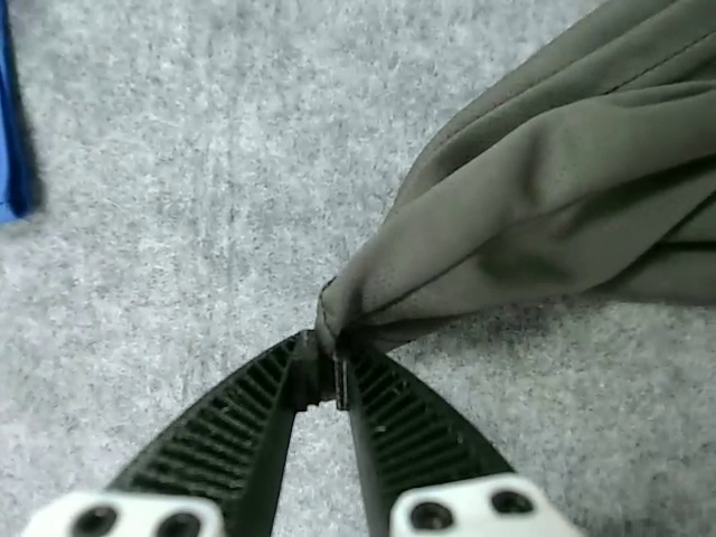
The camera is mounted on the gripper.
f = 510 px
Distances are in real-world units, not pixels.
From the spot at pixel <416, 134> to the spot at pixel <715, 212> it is 75 mm.
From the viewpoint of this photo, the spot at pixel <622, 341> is 137 mm away.
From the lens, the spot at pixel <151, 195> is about 158 mm away.
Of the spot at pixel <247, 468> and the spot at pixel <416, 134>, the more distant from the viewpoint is the spot at pixel <416, 134>.
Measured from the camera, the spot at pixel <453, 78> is 139 mm away.
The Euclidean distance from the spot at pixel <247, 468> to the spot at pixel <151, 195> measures 103 mm.
